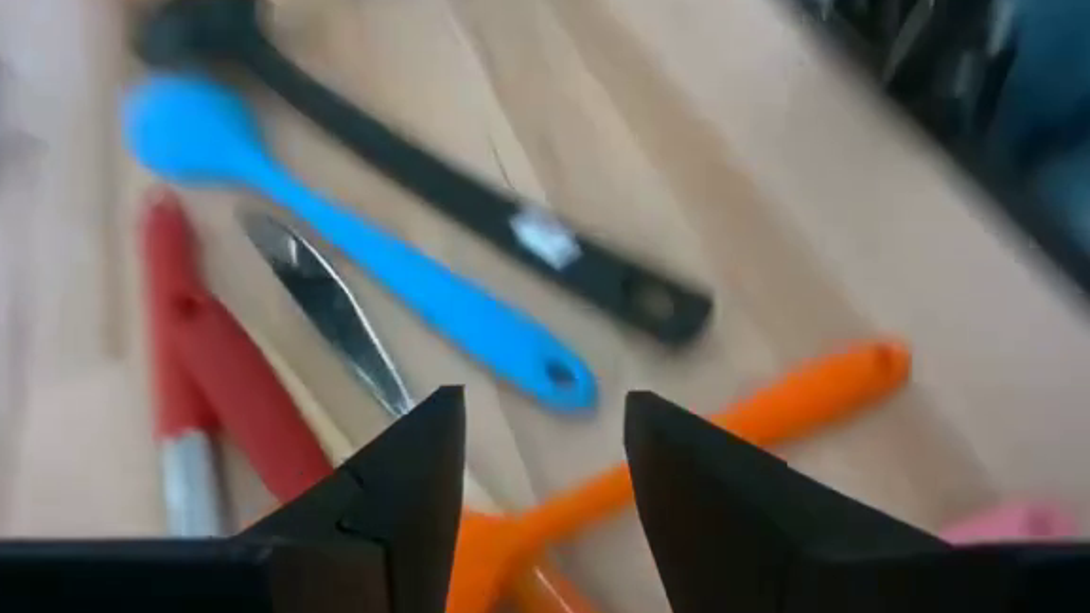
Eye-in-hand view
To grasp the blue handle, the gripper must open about 2.0 cm.
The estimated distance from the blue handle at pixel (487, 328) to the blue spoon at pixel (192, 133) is 18.1 cm.
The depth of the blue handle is 21.1 cm.
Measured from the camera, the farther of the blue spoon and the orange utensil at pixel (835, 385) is the blue spoon.
